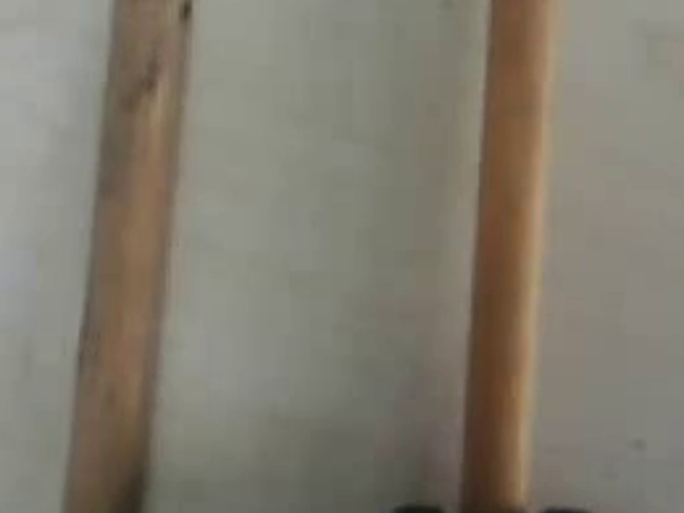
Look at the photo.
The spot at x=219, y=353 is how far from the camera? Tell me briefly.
The distance between the lens and the spot at x=219, y=353 is 0.124 m.
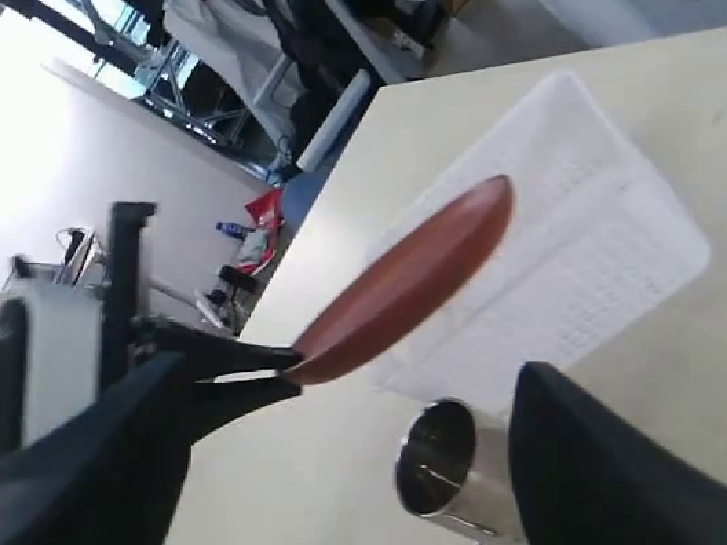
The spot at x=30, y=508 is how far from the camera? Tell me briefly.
The distance between the lens and the spot at x=30, y=508 is 0.067 m.
